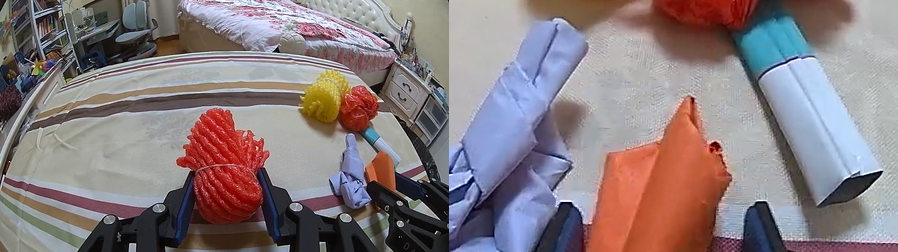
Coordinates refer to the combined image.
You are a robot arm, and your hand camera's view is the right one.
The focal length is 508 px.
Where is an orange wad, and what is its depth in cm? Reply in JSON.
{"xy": [656, 228], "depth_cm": 10.5}
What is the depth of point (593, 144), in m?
0.14
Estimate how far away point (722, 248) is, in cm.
12.2
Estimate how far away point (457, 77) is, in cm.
16.2
